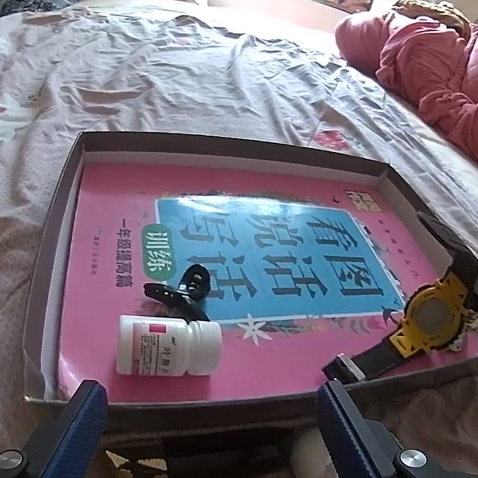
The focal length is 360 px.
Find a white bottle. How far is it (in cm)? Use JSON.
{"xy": [150, 344], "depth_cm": 15.1}
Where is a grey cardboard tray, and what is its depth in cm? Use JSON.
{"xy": [157, 148], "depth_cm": 28.3}
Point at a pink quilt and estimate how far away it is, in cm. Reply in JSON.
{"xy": [450, 77], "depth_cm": 66.0}
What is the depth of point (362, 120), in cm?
52.3
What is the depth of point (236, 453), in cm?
14.9
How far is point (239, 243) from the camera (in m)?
0.24
